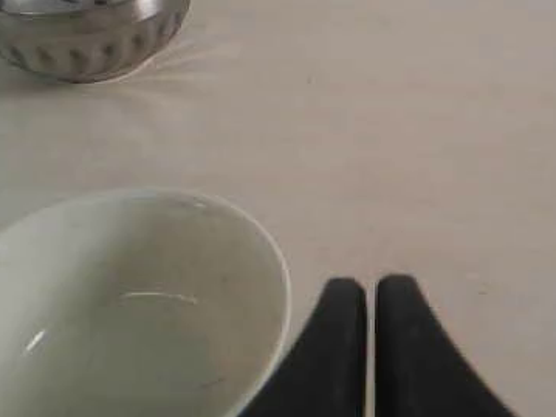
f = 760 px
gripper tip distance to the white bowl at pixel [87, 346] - 22.7 centimeters
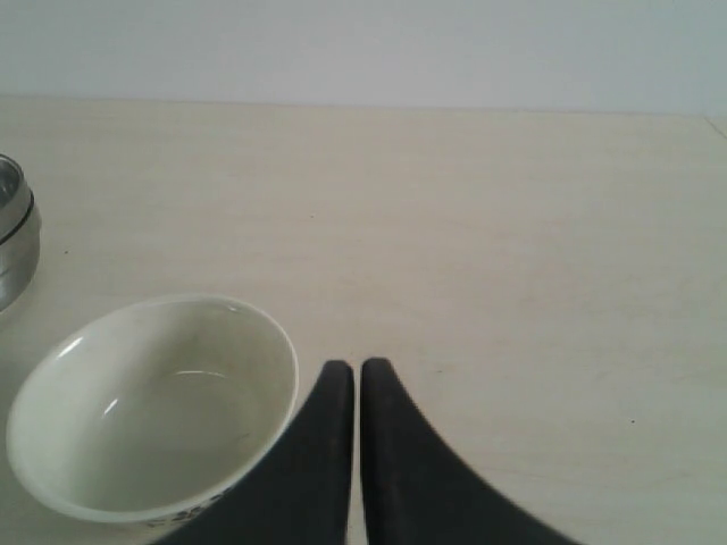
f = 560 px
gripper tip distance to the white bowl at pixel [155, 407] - 22.6 centimeters
